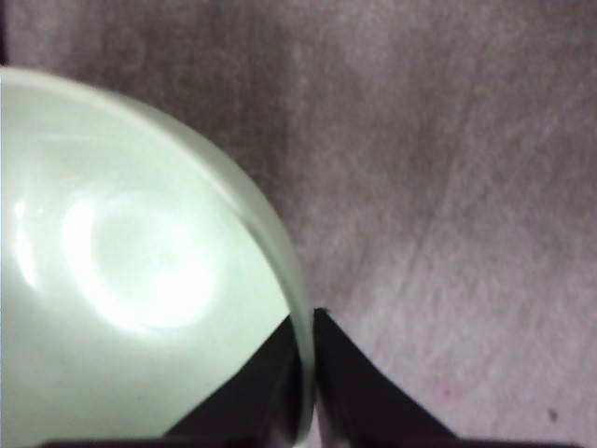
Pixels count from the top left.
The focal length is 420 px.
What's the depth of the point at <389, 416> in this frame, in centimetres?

7.2 centimeters

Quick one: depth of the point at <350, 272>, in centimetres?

15.1 centimeters

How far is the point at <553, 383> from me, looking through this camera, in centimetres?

14.8 centimeters

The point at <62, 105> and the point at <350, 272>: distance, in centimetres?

10.3 centimeters

